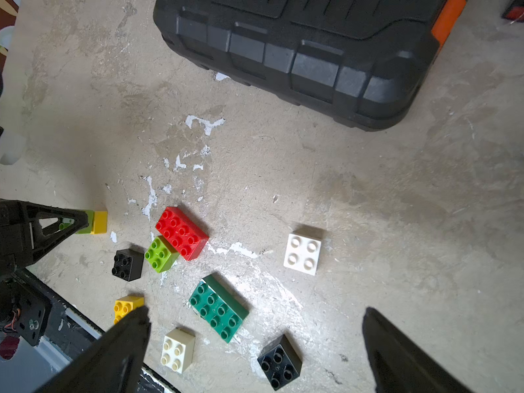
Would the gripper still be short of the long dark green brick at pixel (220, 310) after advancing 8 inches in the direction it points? no
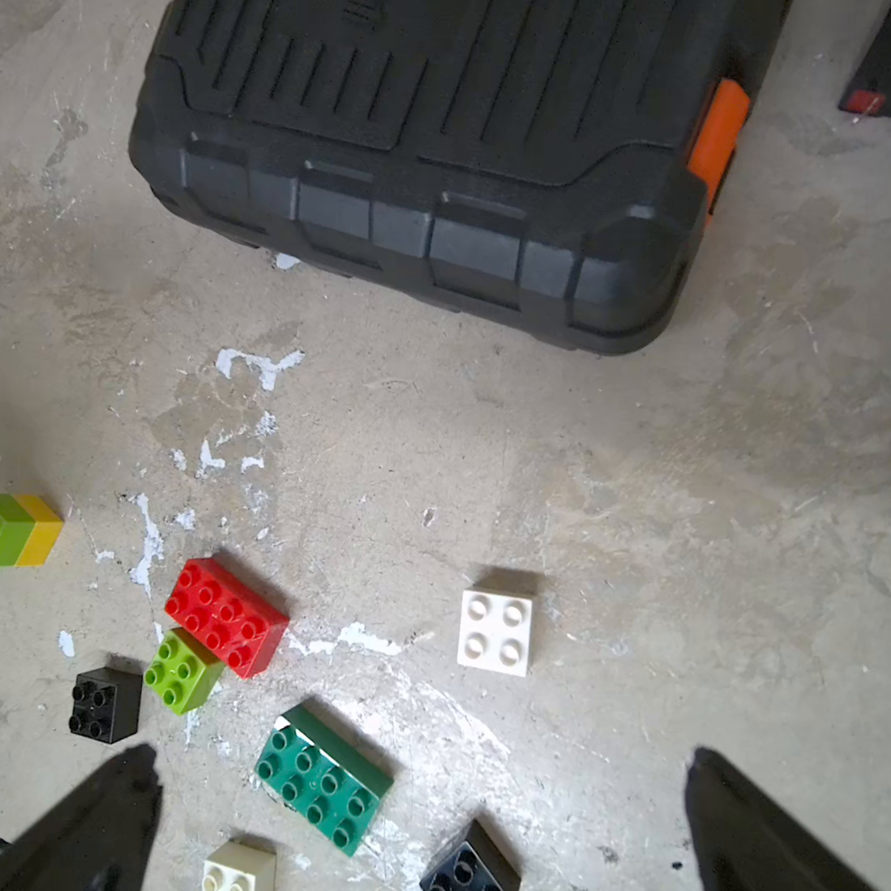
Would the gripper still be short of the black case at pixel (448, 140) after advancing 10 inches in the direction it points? no
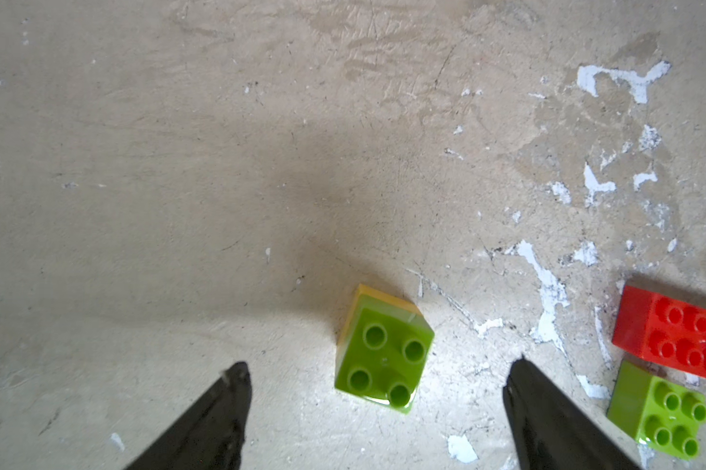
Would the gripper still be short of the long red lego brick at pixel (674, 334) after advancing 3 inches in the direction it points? no
